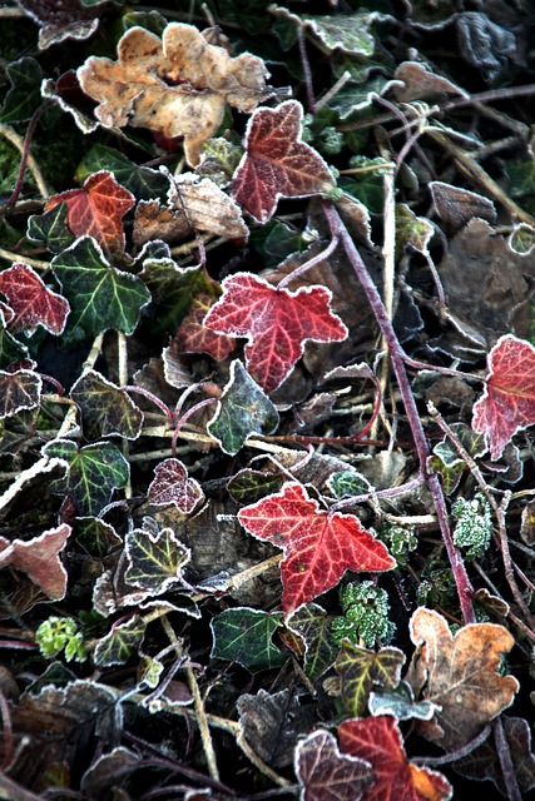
**Estimate how far from the lens the crimson leaf at (312, 543) is. (Unit: centimetres) Just the number.**
32.3

**How far from the camera would you say the curled dry leaf at (173, 85) is? (Unit: centimetres) Just the number.**
36.8

**What's the depth to the green ivy leaf at (97, 293)? (Unit: centimetres) Just the number.**
35.6

